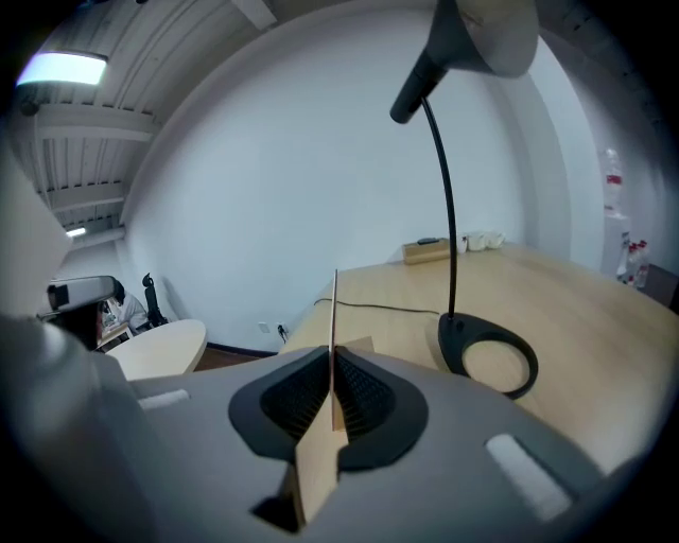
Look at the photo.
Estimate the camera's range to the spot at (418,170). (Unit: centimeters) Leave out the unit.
67.6
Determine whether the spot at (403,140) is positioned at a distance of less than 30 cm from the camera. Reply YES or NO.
NO
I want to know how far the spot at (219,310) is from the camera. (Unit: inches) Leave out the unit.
52.4
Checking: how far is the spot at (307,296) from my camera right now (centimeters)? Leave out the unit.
103.9
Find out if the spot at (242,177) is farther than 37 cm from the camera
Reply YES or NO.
YES
